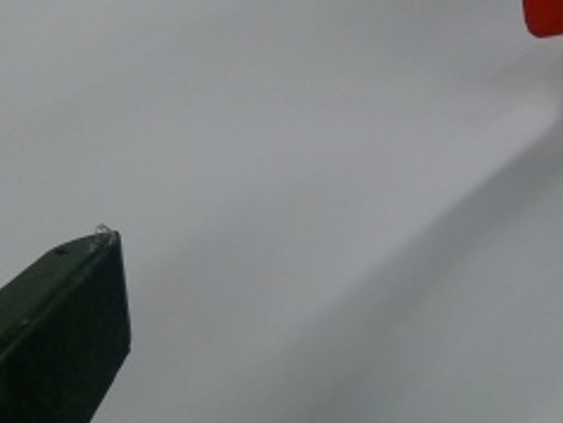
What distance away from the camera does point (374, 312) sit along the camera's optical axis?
16.7cm

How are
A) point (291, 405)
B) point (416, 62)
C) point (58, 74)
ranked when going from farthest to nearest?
point (58, 74)
point (416, 62)
point (291, 405)

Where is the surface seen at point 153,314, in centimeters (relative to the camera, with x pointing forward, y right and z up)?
(18.1, -4.5, -3.6)

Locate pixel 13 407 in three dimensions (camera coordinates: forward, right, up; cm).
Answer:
(6.2, -3.2, -2.3)

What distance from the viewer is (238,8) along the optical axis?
0.294m

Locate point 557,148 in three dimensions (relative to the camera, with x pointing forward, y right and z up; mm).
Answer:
(196, 107, 24)

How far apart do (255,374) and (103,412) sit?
49mm

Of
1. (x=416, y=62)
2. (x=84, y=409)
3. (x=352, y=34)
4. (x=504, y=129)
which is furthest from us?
(x=352, y=34)

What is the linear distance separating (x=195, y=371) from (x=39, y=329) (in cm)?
10.4

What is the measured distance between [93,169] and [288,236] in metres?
0.098

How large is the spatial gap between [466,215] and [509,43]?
0.339 feet

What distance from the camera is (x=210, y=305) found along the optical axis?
0.179 meters

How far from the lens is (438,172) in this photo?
19.9cm

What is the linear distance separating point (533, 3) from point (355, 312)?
0.114m

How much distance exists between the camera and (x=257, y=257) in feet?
0.618

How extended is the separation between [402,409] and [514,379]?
0.111 ft

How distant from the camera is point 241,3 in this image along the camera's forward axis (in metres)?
0.297

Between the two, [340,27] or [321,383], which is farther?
[340,27]

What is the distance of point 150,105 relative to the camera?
9.96 inches

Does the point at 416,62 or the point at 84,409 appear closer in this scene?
the point at 84,409

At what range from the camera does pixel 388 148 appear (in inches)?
8.29

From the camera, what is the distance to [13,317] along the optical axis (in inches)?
2.61

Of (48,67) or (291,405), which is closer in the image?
(291,405)
